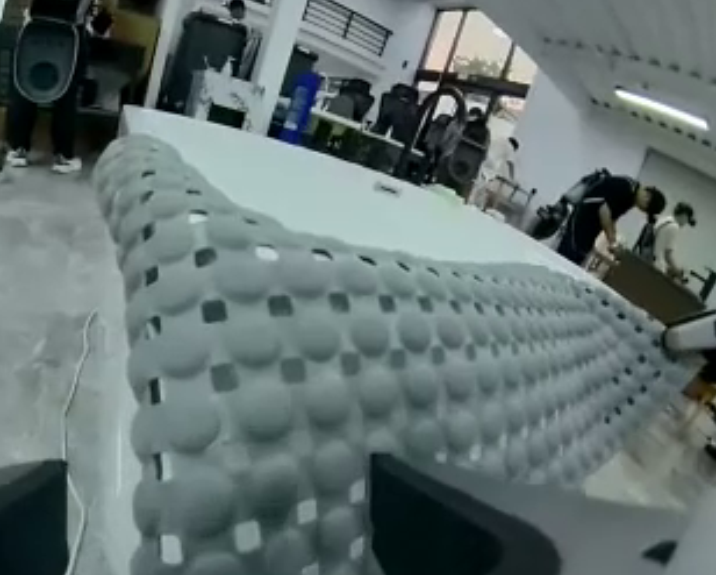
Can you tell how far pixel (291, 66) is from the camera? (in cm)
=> about 282.2 cm
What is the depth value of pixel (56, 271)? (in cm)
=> about 81.2 cm
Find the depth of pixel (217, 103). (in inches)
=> about 82.3 in
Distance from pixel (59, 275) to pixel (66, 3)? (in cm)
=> about 150.0 cm
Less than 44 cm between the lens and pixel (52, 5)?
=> no
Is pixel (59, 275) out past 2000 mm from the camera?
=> no
